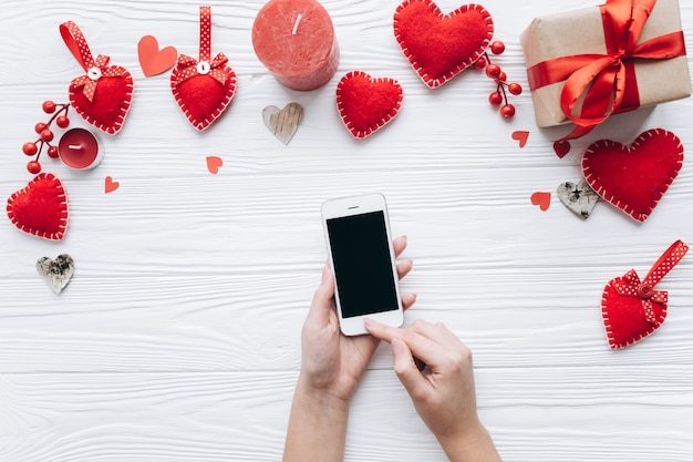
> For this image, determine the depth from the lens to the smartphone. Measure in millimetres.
704
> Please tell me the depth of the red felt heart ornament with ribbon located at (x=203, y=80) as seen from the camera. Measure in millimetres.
739
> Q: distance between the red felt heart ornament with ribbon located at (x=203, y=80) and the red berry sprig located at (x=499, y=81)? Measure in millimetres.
276
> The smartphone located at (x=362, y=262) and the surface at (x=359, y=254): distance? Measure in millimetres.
8
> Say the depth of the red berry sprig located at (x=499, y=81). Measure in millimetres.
729
